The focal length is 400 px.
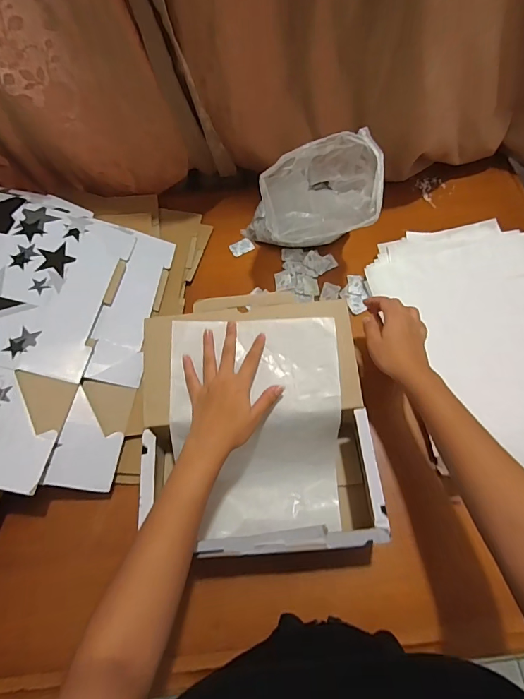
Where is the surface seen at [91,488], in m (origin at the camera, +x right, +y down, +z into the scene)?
(-0.228, 0.183, 0.546)

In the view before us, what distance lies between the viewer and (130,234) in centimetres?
68.2

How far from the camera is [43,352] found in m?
0.566

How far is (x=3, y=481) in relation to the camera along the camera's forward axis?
1.646 feet

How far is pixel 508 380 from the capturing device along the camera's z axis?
1.936 ft

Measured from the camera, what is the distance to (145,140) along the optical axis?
675mm

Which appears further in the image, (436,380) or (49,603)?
(49,603)

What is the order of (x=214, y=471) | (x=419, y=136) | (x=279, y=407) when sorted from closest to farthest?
(x=214, y=471) < (x=279, y=407) < (x=419, y=136)

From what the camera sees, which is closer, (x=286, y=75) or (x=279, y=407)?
(x=279, y=407)

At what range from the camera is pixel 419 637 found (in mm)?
498

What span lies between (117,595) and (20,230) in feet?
1.799

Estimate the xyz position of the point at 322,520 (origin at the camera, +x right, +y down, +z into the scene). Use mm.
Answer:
(79, 222, 545)

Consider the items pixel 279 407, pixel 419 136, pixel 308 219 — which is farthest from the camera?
pixel 419 136

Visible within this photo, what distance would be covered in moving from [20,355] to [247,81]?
51.7 centimetres

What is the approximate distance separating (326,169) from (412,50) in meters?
0.173

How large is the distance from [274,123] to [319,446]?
1.701 ft

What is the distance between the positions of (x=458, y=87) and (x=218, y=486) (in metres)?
0.681

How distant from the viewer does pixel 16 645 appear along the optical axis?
0.545 metres

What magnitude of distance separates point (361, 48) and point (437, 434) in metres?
0.498

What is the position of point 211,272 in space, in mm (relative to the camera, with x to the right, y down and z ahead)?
(-92, -142, 714)

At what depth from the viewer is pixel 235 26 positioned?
1.619 ft

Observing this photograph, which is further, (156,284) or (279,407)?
(156,284)

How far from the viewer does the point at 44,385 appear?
0.552m
